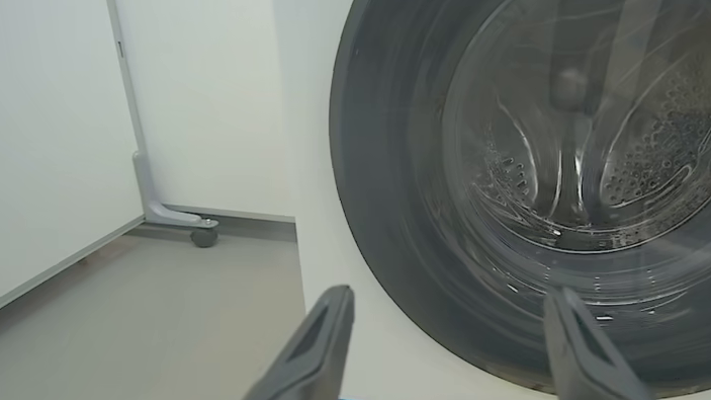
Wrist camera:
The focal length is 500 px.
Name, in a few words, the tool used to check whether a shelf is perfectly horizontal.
A spirit level

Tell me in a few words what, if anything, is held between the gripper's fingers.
Nothing

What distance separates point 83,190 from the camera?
about 109.3 centimeters

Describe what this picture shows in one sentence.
Two gripper fingers point toward the round, dark-rimmed door of a white front-loading washing machine or dryer, with white panels and a caster wheel on a grey floor to the left.

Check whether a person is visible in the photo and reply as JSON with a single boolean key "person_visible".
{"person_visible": false}

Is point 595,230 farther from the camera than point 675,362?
yes

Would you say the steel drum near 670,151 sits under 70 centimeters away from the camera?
yes

